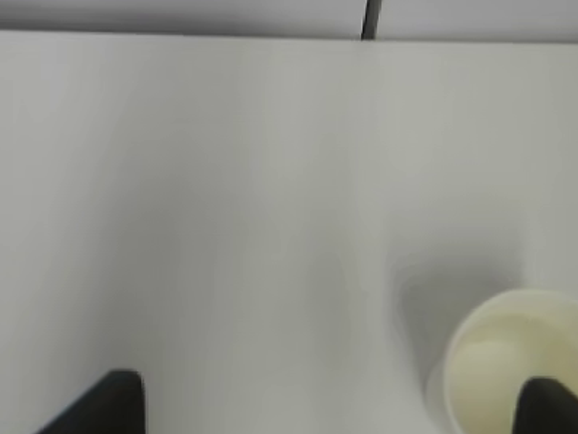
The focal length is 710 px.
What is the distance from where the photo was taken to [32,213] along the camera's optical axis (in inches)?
15.10

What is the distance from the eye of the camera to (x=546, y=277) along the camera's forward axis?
371 millimetres

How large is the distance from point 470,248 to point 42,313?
0.728 ft

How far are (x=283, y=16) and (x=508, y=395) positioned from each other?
0.240 metres

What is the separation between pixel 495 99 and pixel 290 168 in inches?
4.96

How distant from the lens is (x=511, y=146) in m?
0.398

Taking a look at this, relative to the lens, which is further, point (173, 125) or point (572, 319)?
point (173, 125)

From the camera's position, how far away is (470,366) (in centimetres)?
35.5

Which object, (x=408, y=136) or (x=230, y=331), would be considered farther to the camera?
(x=408, y=136)

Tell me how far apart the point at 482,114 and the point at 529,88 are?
0.034 meters

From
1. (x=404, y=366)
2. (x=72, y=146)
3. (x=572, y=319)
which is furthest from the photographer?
(x=72, y=146)

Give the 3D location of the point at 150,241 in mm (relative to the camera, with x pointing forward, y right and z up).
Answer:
(378, -72, -13)

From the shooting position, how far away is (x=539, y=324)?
1.031 ft

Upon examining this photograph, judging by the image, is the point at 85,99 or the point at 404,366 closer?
the point at 404,366

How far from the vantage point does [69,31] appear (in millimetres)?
437

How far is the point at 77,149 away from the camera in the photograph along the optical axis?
1.302ft

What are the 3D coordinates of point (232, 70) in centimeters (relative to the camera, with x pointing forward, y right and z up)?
(41.5, -3.3, 8.4)

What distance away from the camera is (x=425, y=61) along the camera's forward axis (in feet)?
1.369

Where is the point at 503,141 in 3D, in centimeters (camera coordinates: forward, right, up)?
(39.9, 12.1, 4.2)

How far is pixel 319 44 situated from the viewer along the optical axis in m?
0.421

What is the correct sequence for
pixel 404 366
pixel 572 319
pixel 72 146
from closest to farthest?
pixel 572 319
pixel 404 366
pixel 72 146

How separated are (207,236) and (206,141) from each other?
0.182ft

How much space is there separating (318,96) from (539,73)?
0.429 feet
